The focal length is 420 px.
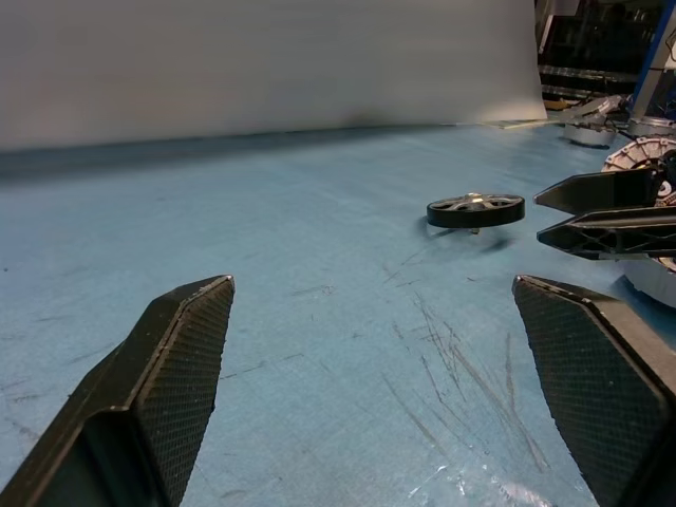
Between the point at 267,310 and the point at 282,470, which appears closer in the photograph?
the point at 282,470

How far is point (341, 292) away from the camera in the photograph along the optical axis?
252mm

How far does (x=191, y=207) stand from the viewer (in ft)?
1.112

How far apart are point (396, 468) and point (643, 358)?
0.370 ft

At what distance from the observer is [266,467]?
0.488ft

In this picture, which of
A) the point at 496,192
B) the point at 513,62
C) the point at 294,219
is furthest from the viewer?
the point at 513,62

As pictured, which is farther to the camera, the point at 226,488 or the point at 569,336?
the point at 226,488

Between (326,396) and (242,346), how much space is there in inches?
1.95

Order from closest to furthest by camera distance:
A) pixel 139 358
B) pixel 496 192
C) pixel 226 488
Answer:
pixel 139 358, pixel 226 488, pixel 496 192

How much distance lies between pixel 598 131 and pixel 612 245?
574 millimetres

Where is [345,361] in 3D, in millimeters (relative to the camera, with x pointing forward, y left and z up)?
(200, -3, -50)

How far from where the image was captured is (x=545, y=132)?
30.60 inches

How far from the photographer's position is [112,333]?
0.663ft

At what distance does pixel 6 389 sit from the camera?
16.9 cm

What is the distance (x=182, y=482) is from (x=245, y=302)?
0.162 meters

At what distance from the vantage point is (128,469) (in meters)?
0.063

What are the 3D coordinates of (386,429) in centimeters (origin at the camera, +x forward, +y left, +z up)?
(16.8, -1.9, -7.0)

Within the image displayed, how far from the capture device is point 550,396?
3.54 inches

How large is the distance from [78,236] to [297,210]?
161 millimetres

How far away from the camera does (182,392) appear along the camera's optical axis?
0.073 meters

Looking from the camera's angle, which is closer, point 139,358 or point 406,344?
point 139,358

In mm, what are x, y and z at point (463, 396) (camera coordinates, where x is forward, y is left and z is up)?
(188, -56, -63)

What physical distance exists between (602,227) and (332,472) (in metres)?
0.186
